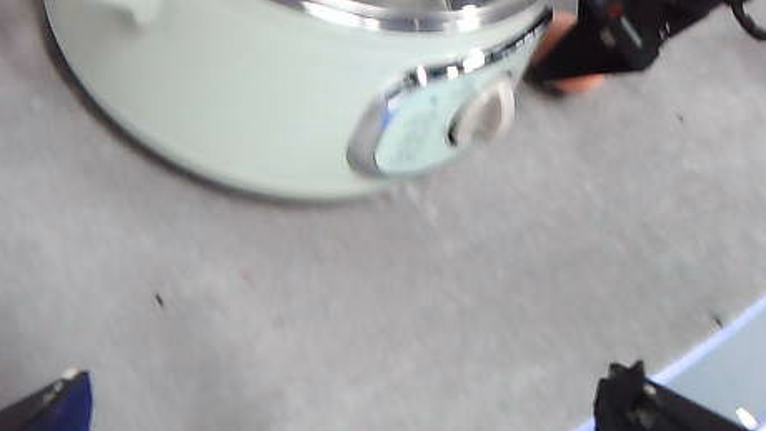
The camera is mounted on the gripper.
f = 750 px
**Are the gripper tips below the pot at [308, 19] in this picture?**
yes

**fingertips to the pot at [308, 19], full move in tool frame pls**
left by 1.5 centimetres / up by 5.1 centimetres / forward by 17.4 centimetres

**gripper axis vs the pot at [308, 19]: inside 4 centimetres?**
no

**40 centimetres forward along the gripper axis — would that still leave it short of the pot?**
no

